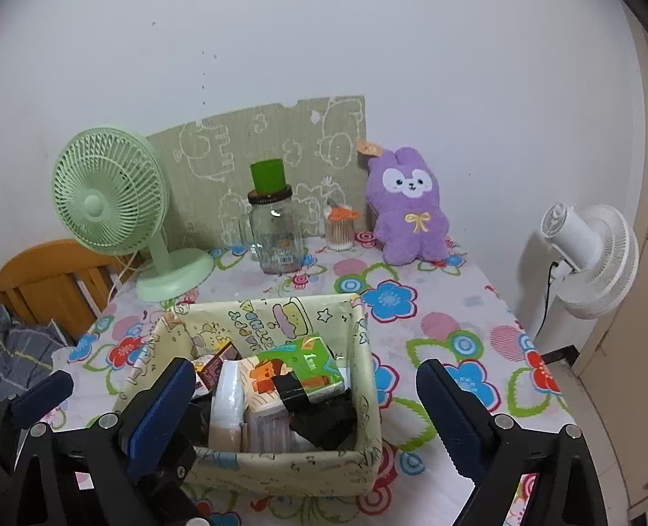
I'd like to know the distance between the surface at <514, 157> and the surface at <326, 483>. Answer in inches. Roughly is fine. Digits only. 28
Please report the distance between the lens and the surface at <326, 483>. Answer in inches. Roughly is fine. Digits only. 6
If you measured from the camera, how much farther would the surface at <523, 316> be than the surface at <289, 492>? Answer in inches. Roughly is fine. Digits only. 24
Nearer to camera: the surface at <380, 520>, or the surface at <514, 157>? surface at <380, 520>
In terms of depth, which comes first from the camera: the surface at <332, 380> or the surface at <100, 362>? surface at <332, 380>
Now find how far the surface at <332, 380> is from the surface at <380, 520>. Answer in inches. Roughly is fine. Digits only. 5
